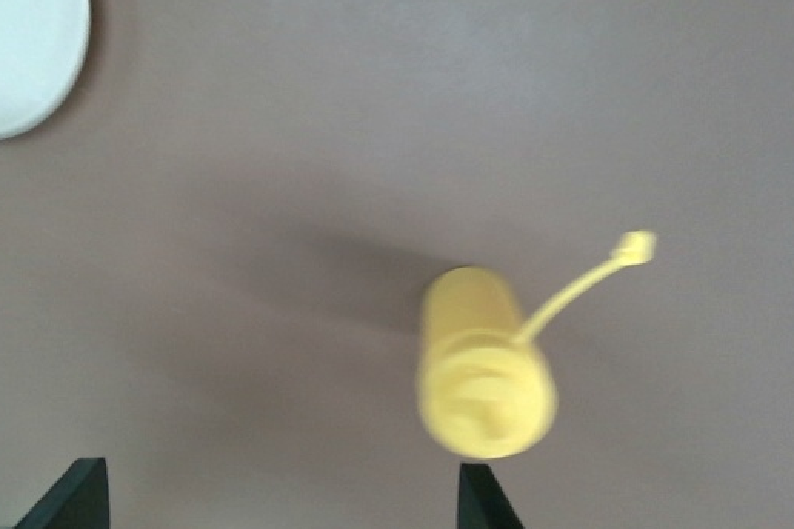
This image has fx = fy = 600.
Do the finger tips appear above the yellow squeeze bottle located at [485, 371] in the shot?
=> no
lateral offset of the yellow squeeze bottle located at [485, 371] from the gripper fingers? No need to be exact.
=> right 9 cm
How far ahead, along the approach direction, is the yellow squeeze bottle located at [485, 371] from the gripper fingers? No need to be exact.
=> approximately 12 cm
